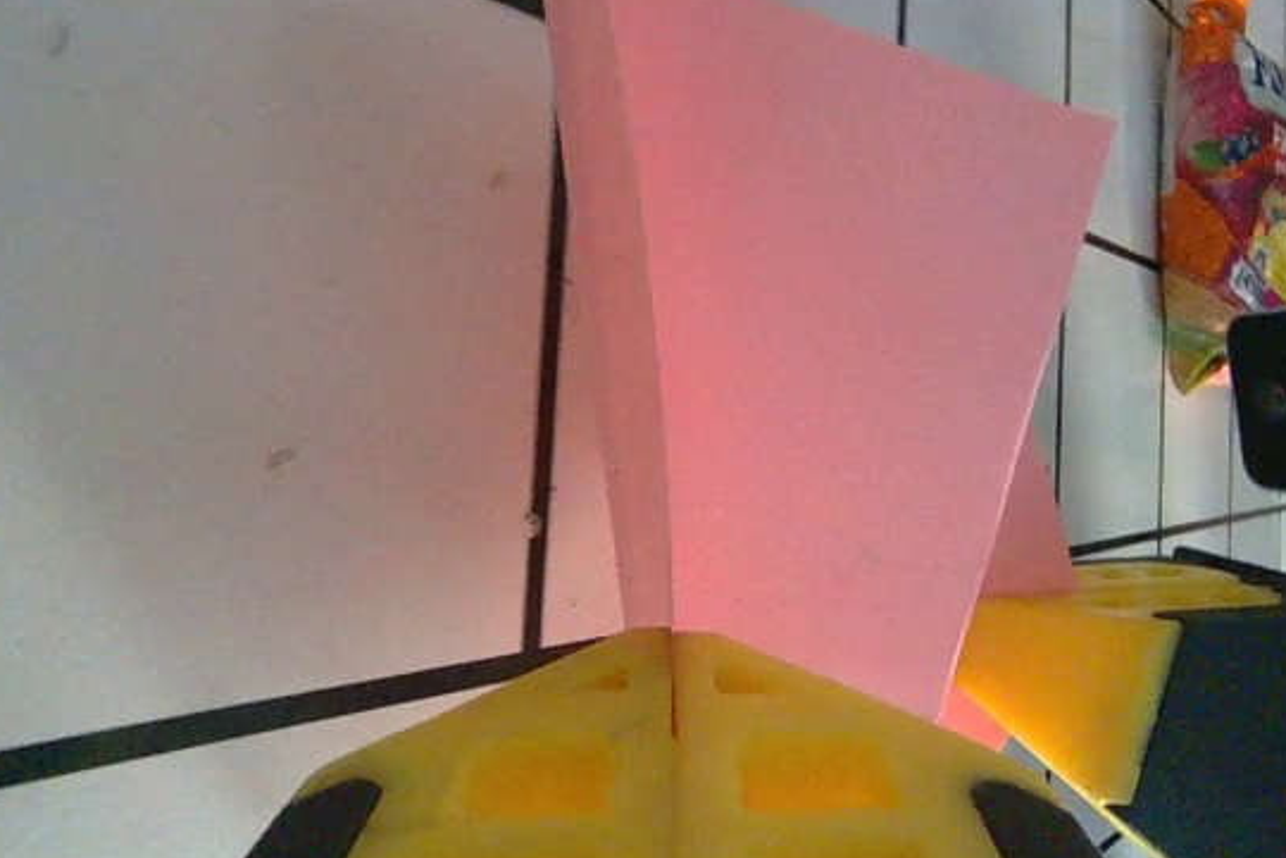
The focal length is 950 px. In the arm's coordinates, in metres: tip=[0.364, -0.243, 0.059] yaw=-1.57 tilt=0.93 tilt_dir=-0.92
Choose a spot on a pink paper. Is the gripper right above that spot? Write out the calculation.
Pink paper: at (820, 380)
Going straight down, the gripper lands at: (397, 601)
Offset right in the picture ~ 0.038 m
Offset up in the picture ~ 0.030 m
Picture right, in the arm's axes = (cos(yaw), sin(yaw)) = (cos(-1.57), sin(-1.57)) = (0.001, -1.000)
Picture up, in the arm's axes = (-sin(yaw), cos(yaw)) = (1.000, 0.001)
Move = offset right * picture right + offset up * picture up = 0.038 * (0.001, -1.000) + 0.030 * (1.000, 0.001) = (0.030, -0.038) m
New position = tip + move = (0.364, -0.243) + (0.030, -0.038) = (0.394, -0.281) m
Distance to move = sqrt(0.030**2 + (-0.038)**2) = 0.048 m
Lined up (within 0.02 m)? 0.048 >= 0.02, so no
